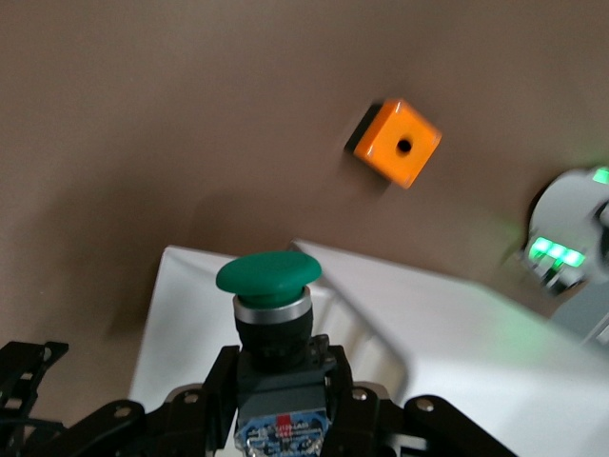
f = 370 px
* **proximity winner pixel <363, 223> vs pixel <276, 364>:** Pixel <276, 364>.
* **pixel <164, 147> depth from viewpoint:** 41.1 centimetres.
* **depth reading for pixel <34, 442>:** 35.5 centimetres.
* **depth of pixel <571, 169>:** 61.1 centimetres.
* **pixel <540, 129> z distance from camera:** 56.4 centimetres.
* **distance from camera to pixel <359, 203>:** 50.9 centimetres.
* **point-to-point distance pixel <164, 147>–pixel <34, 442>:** 32.1 centimetres.
